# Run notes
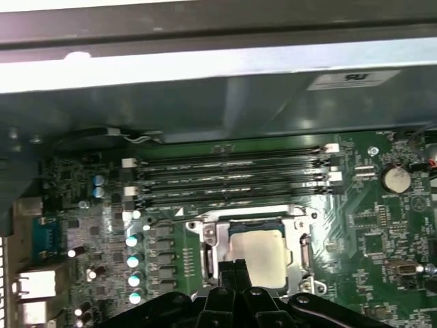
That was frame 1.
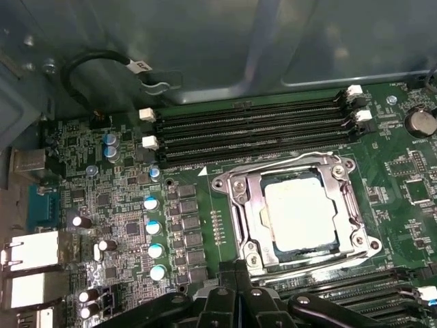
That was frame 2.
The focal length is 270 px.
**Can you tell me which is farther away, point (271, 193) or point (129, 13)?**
point (271, 193)

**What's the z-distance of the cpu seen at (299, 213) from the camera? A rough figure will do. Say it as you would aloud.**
seventeen centimetres

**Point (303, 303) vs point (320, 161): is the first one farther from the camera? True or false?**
false

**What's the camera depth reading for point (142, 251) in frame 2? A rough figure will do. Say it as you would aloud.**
seventeen centimetres

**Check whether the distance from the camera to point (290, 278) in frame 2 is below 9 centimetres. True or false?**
false

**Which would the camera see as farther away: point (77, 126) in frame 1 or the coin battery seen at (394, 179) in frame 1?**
the coin battery seen at (394, 179) in frame 1

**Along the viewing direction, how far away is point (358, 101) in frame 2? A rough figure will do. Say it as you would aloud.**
nineteen centimetres

